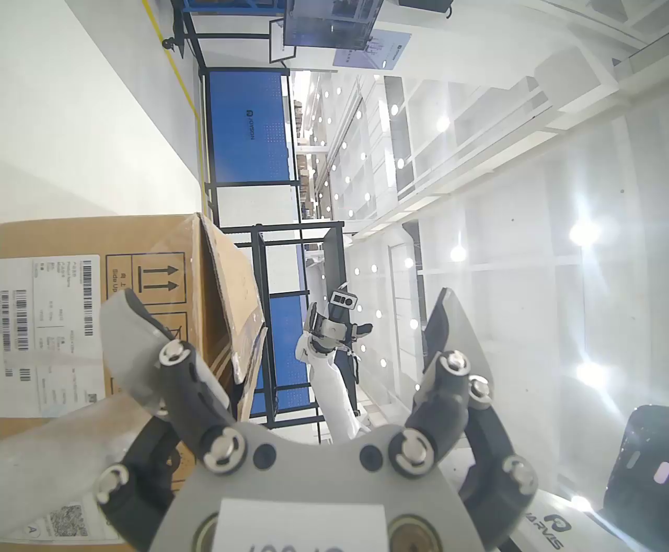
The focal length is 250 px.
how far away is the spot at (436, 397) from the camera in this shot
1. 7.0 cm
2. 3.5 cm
1. 7.0 cm
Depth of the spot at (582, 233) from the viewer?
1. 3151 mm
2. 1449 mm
1. 3151 mm
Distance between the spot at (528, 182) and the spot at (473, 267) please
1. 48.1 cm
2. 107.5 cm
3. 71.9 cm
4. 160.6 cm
4. 160.6 cm
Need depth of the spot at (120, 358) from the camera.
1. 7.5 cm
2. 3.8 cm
1. 7.5 cm
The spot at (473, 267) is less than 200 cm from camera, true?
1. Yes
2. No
2. No
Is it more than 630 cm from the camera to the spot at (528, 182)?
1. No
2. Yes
1. No
